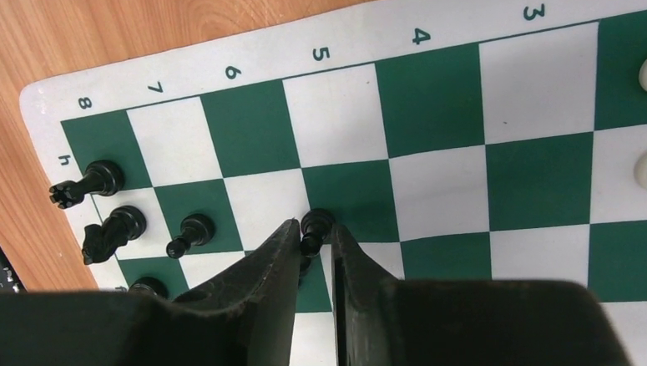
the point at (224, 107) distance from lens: 15.1 centimetres
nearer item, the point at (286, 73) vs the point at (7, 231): The point at (286, 73)
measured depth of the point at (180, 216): 17.3 centimetres
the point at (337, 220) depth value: 15.8 centimetres
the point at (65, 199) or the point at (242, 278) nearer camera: The point at (242, 278)
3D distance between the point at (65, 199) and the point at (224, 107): 7.8 centimetres
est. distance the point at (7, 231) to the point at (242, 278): 19.3 centimetres
